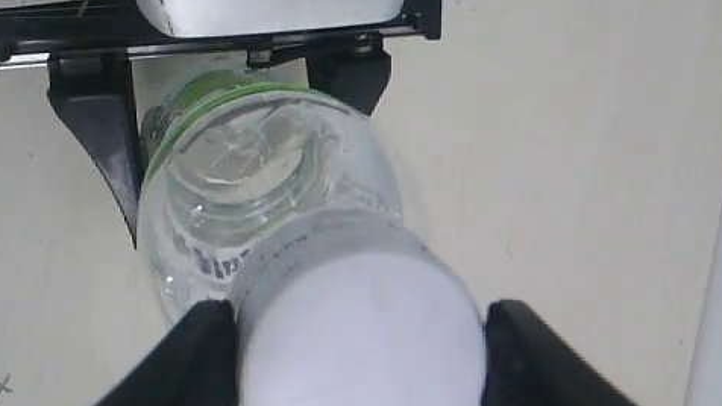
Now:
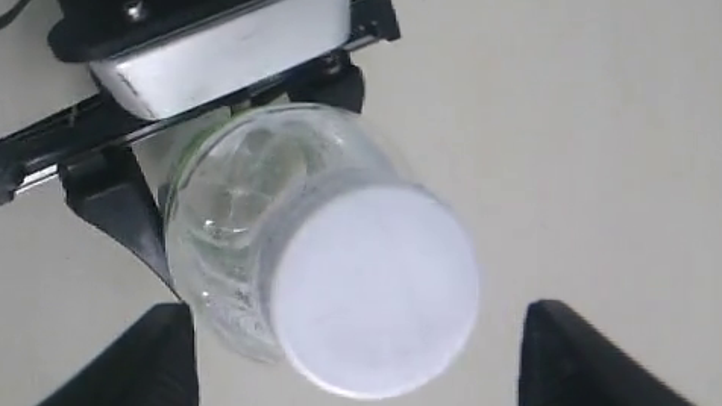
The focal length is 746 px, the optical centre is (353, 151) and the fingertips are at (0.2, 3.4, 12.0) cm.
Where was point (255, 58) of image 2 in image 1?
[297, 5]
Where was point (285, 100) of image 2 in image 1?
[304, 73]
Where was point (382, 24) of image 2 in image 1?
[426, 19]
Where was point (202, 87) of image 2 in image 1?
[231, 18]
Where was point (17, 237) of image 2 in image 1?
out of view
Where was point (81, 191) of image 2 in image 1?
[66, 90]
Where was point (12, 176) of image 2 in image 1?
[0, 50]
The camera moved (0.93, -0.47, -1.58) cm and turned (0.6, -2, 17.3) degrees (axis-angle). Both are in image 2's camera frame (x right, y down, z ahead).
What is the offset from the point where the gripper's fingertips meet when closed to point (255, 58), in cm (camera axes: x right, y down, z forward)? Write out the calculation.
Same point in image 1: (297, 5)
Lens distortion: small
With the camera's turn undone = (297, 5) rotated by (-0.6, 2, -17.3) degrees = (283, 33)
Shift in x = 283 − 255 = 28 px
Pixels from centre = 283 − 353 = -70 px
Depth = (focal length × move right − pixels from centre × move ahead) ÷ shift = (746 × 0.93 − (-70) × (-1.58)) ÷ 28 = (693.78 − 110.6) ÷ 28 = 583.18 ÷ 28 = 20.8 cm
Right of the camera = (x − centre x) × depth ÷ focal length = (255 − 353) × 20.8 ÷ 746 = -2.7 cm
Down from the camera = (y − centre y) × depth ÷ focal length = (58 − 151) × 20.8 ÷ 746 = -2.6 cm
From the fingertips = (right, down, depth) − fingertips = (-2.7, -2.6, 20.8) − (0.2, 3.4, 12.0) = (-2.9, -6.0, 8.8) cm
Between the fingers? no
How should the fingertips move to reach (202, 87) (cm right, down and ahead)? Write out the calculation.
Same point in image 1: (231, 18)
Lens distortion: small
With the camera's turn undone = (231, 18) rotated by (-0.6, 2, -17.3) degrees = (225, 65)
Shift in x = 225 − 202 = 23 px
Pixels from centre = 225 − 353 = -128 px
Depth = (focal length × move right − pixels from centre × move ahead) ÷ shift = (746 × 0.93 − (-128) × (-1.58)) ÷ 23 = (693.78 − 202.24) ÷ 23 = 491.54 ÷ 23 = 21.4 cm
Right of the camera = (x − centre x) × depth ÷ focal length = (202 − 353) × 21.4 ÷ 746 = -4.3 cm
Down from the camera = (y − centre y) × depth ÷ focal length = (87 − 151) × 21.4 ÷ 746 = -1.8 cm
From the fingertips = (right, down, depth) − fingertips = (-4.3, -1.8, 21.4) − (0.2, 3.4, 12.0) = (-4.5, -5.2, 9.4) cm
Between the fingers? no
